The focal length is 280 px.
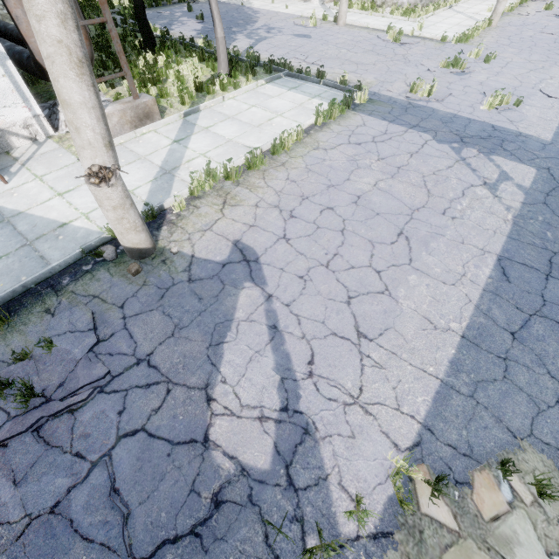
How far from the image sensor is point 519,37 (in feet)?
47.3

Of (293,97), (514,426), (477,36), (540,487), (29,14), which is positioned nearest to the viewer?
(29,14)

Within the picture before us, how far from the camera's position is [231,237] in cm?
512

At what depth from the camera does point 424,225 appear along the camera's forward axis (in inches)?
211

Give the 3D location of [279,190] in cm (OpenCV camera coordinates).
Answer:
(-1, -191, 601)

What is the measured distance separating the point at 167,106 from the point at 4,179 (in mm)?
4846

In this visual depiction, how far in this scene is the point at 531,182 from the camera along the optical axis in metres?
6.30

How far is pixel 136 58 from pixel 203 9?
1092 cm

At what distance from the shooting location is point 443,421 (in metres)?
3.26

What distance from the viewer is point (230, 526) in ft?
8.69

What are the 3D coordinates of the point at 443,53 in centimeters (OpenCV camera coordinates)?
(730, -1006, 1245)

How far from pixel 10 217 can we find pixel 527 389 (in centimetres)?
887

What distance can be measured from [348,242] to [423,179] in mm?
2860

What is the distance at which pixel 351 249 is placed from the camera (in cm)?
495

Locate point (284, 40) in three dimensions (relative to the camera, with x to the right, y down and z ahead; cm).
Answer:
(23, -1159, 1356)

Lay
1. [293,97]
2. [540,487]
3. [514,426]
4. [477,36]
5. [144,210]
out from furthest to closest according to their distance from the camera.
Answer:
[477,36], [293,97], [144,210], [514,426], [540,487]

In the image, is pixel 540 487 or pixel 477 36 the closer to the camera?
pixel 540 487

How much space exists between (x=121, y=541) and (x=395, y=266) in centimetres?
481

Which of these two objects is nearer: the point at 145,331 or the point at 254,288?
the point at 145,331

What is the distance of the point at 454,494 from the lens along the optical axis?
279 cm

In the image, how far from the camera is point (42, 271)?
4.40 metres

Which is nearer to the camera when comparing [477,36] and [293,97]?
[293,97]

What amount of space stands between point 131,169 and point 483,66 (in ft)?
46.2
